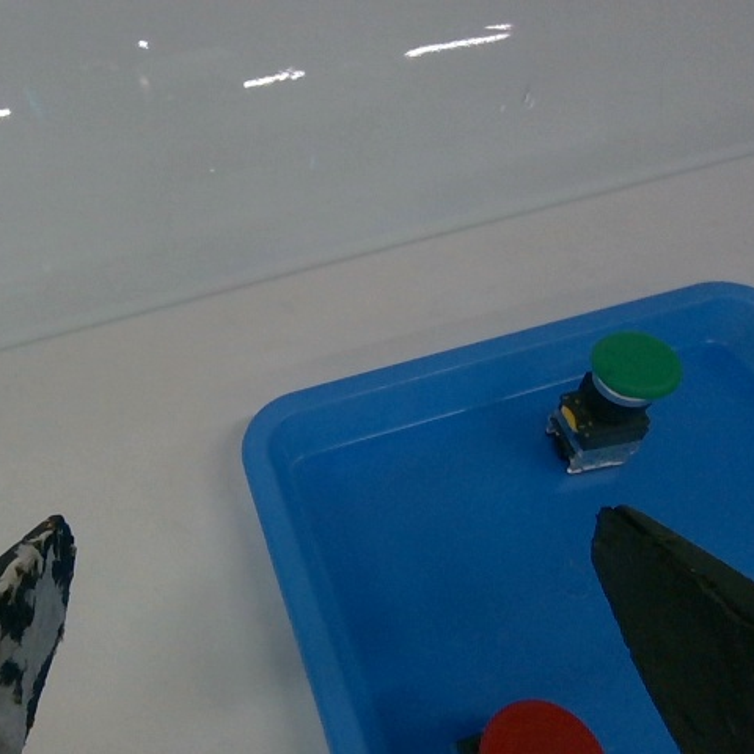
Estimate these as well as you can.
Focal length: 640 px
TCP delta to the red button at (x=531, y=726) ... 0.07 meters to the right, 0.13 meters down, 0.05 meters forward.
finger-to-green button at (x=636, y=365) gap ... 0.25 meters.
